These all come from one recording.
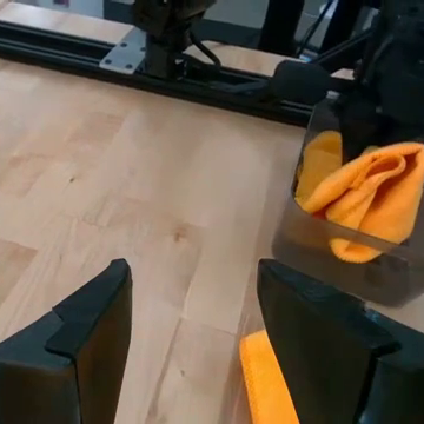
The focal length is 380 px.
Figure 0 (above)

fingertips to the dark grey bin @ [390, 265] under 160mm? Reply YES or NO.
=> NO.
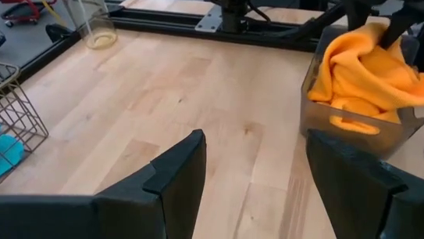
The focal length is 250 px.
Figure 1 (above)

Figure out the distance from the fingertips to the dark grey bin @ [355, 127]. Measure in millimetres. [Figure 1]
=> The gap is 228mm.
